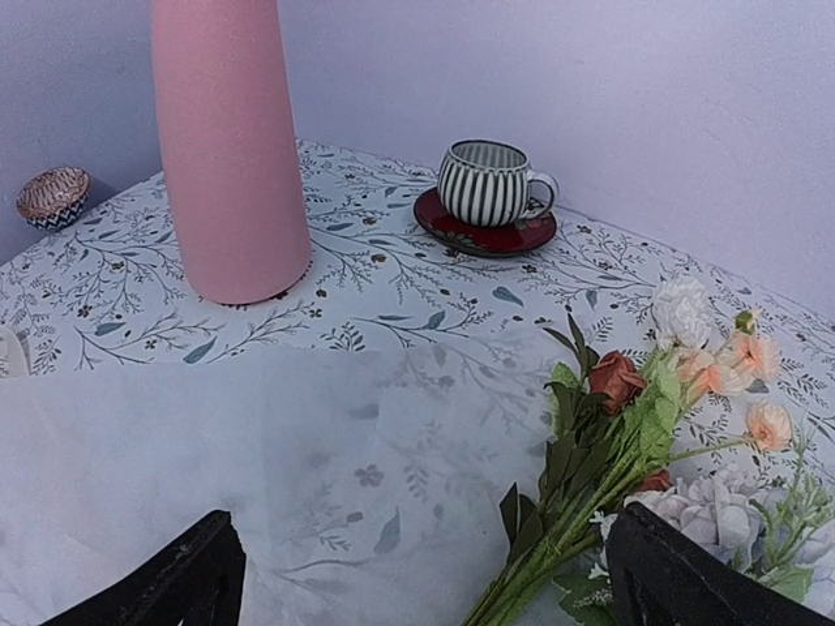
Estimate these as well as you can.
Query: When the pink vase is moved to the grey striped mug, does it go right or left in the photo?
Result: Right.
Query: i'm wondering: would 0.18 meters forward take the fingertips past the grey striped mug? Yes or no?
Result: No.
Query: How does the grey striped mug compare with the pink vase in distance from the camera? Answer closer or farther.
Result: Farther.
